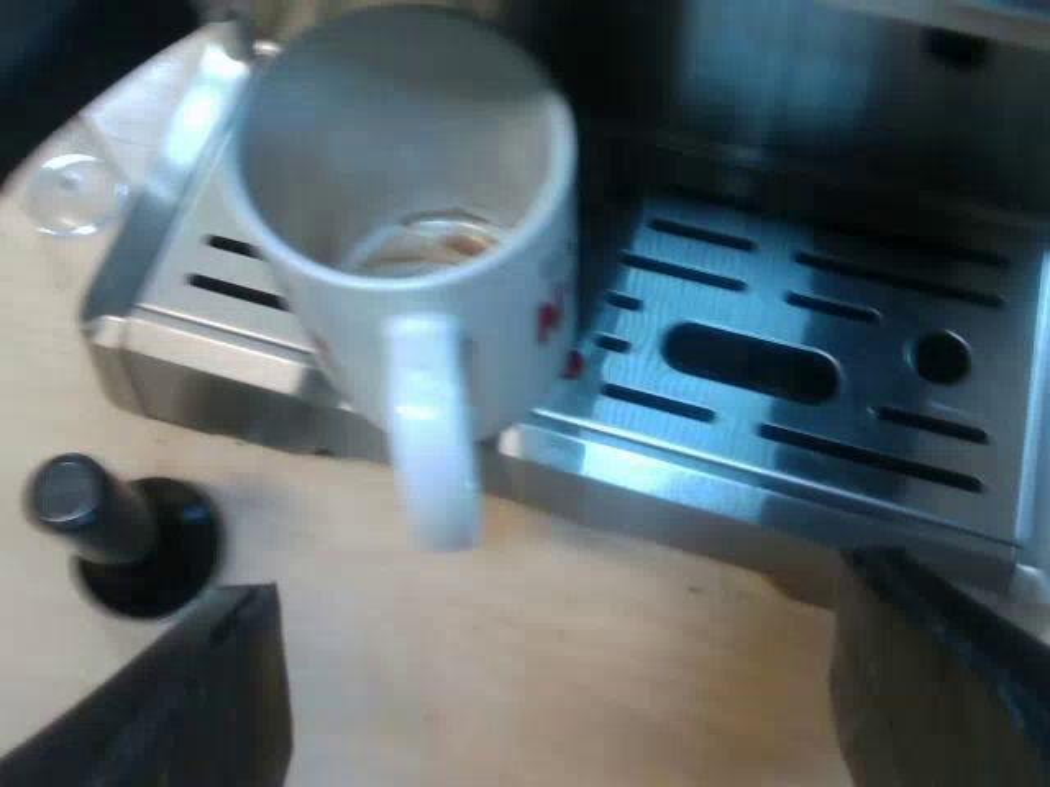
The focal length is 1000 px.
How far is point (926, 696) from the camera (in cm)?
8.9
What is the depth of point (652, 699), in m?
0.33
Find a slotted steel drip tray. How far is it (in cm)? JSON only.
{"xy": [822, 384], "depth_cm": 31.4}
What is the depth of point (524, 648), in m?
0.34
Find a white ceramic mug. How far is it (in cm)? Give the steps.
Pixel: (406, 123)
Opposite edges: (308, 333), (573, 187)
Size in pixels = sqrt((573 - 308)^2 + (333 - 187)^2) = 303 px
Physical size ≈ 7.7 cm
Distance = focal length * physical size / size in pixels = 1000 * 7.7 / 303 = 25.4 cm
